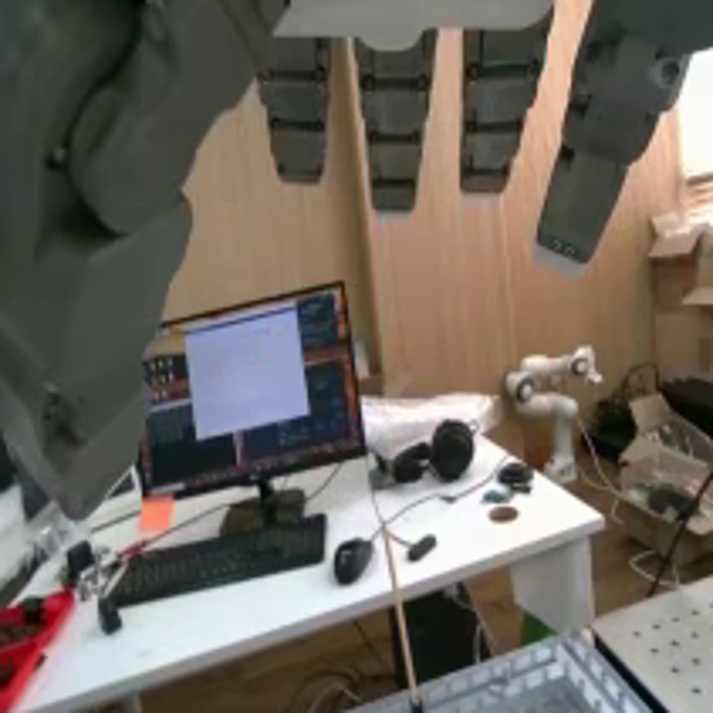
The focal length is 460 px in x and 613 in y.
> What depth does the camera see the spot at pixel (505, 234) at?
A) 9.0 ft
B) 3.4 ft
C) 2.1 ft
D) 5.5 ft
A
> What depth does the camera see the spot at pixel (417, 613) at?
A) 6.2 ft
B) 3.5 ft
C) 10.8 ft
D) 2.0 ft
B
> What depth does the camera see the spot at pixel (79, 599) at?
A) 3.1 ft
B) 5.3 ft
A
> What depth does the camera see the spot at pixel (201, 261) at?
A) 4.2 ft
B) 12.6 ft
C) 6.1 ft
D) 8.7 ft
D
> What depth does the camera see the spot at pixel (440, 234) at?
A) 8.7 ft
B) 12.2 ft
A
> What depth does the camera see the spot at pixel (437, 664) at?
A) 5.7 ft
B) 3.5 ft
B
